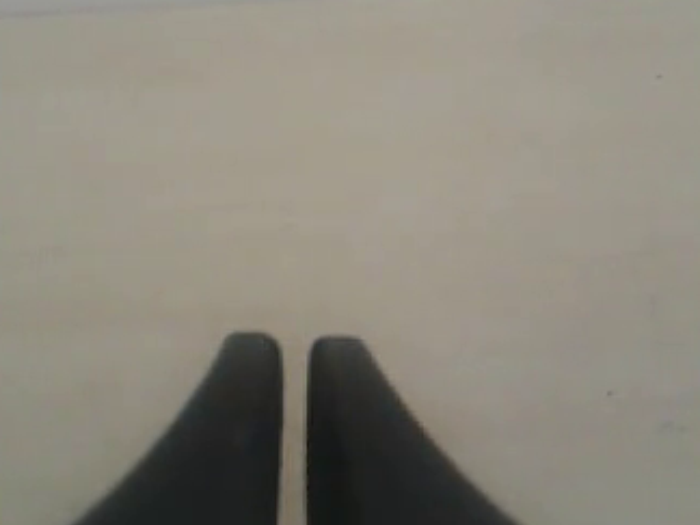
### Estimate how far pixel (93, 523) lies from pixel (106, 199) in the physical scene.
I get 429 mm.

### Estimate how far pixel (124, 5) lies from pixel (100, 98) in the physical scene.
I get 98 mm.

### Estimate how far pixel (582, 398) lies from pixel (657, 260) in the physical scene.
I get 92 mm.

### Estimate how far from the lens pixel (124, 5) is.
That's 637 mm.

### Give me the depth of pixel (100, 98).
Maybe 567 mm.

